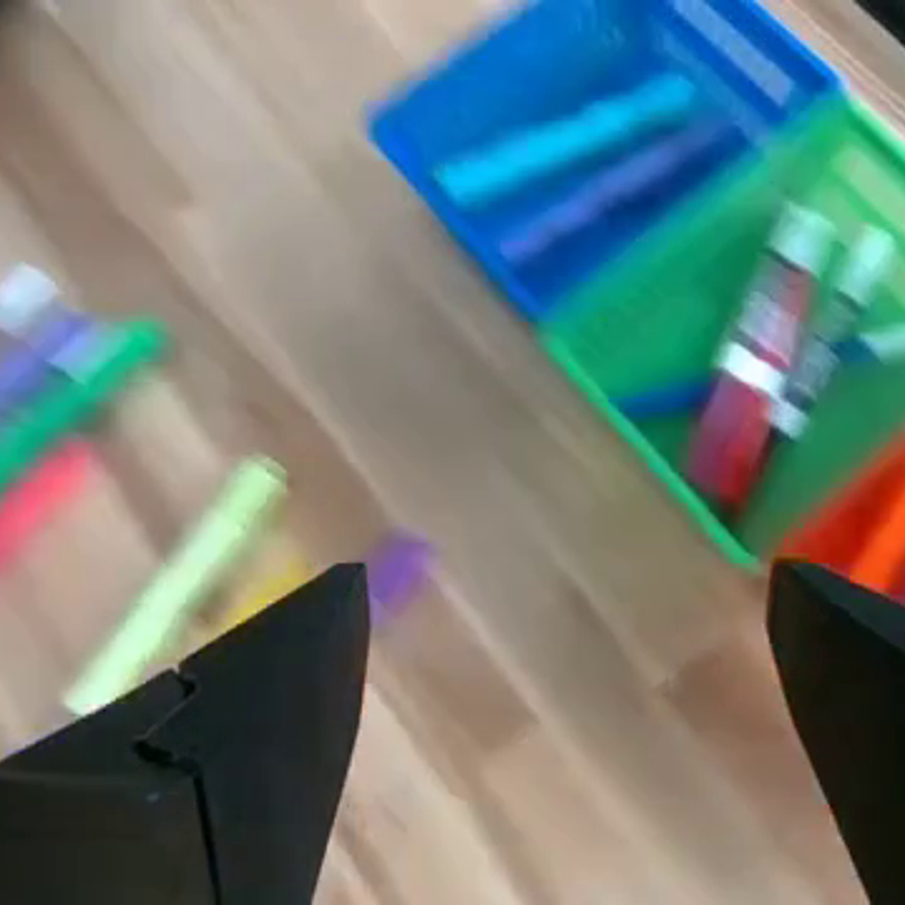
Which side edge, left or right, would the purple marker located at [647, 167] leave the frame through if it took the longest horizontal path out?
Left
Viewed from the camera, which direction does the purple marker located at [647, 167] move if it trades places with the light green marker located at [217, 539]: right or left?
Left
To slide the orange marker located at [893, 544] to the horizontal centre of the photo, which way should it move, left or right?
Left
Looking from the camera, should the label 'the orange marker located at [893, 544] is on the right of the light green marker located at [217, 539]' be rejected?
No
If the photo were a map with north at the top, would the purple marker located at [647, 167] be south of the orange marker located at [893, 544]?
No
